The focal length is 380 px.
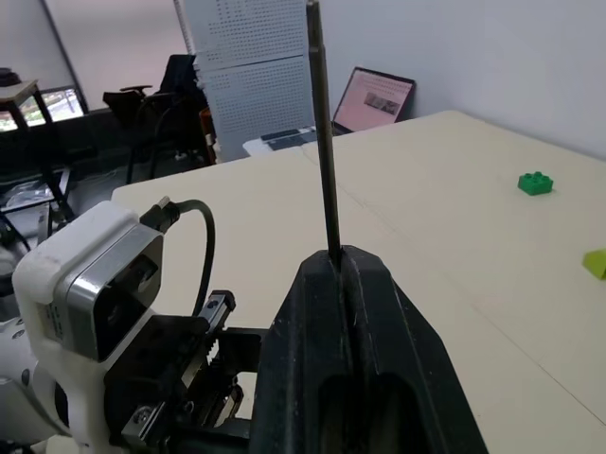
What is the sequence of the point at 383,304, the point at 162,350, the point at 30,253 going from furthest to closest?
the point at 162,350, the point at 30,253, the point at 383,304

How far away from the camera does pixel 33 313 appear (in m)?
0.12

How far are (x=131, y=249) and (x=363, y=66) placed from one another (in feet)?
4.09

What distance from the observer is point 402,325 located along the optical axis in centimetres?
6.6

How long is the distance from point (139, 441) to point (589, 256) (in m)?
0.43

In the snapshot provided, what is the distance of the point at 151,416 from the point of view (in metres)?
0.13

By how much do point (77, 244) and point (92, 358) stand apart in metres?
0.04

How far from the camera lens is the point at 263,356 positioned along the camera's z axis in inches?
2.54

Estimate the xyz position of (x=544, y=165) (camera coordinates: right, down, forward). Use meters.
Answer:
(0.385, -0.101, 0.579)

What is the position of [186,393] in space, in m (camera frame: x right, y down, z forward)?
(-0.045, 0.065, 0.145)

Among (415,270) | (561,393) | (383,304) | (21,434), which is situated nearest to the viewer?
(383,304)

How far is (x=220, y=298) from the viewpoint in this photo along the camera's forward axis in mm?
193

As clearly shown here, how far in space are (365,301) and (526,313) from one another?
0.34 metres

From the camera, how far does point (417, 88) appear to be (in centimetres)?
98.3

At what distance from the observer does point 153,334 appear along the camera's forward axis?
15.7cm

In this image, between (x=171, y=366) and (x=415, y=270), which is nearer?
(x=171, y=366)

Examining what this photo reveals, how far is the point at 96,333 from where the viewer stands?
11.6cm

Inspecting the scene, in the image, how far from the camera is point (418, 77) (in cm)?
96.3

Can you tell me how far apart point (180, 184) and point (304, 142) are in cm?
57.0

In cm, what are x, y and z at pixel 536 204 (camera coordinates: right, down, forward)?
(31.4, -3.2, 49.1)

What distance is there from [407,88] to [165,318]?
99.4cm

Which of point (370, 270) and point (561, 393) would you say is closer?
point (370, 270)

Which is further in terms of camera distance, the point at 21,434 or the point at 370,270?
the point at 21,434
